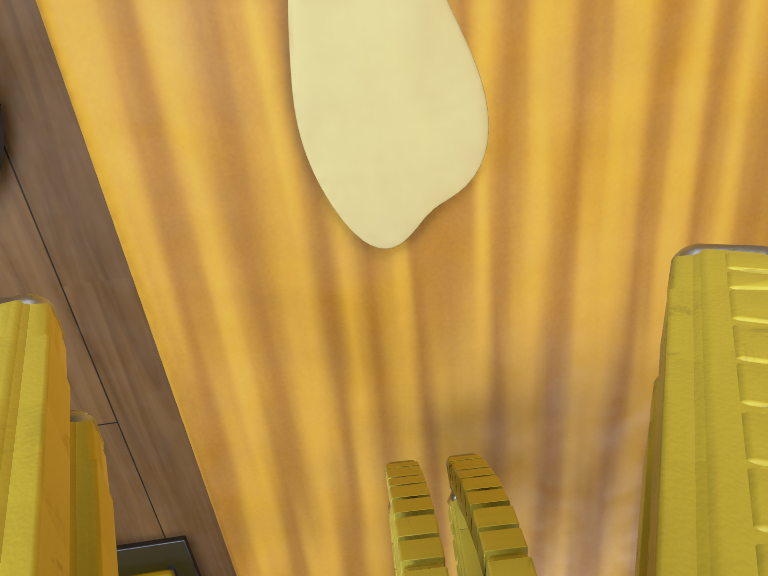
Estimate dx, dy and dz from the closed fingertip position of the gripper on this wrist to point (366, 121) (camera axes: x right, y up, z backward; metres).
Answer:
(-0.003, 0.083, -0.129)

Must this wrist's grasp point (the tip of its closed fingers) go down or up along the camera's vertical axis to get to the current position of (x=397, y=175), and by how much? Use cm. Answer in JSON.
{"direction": "up", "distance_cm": 6.3}

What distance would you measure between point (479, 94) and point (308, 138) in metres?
0.07

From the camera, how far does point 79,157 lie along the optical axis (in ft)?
3.34

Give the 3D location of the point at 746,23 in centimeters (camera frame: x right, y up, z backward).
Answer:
(14.8, 10.8, -27.5)

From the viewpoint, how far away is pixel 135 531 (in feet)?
4.62

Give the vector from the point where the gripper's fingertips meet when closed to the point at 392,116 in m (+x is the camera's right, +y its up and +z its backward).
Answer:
(0.007, 0.085, -0.129)

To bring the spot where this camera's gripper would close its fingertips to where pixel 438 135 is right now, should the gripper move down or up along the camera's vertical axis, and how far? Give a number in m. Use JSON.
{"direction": "up", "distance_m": 0.079}

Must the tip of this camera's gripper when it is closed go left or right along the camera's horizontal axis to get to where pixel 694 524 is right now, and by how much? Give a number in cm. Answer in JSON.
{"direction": "right", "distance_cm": 3.8}

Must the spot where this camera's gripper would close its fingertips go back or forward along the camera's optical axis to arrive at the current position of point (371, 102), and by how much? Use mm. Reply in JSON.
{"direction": "forward", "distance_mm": 125}

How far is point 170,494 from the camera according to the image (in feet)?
4.48

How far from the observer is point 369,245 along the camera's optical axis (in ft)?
1.02

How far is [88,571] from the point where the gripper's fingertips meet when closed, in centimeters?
6.6

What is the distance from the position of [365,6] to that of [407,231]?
0.312 ft

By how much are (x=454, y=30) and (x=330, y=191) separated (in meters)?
0.08

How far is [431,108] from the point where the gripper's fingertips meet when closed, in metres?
0.16

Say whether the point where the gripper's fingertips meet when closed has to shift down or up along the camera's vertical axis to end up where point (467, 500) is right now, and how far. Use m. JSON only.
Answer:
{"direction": "down", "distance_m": 0.070}

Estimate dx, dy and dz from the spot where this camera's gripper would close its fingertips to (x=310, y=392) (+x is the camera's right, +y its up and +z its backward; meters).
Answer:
(-0.034, -0.040, -0.202)

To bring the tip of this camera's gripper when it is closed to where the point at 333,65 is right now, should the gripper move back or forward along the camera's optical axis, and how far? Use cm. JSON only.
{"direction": "forward", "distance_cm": 11.7}

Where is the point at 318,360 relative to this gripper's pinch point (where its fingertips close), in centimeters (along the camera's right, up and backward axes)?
(-2.9, -2.2, -19.3)
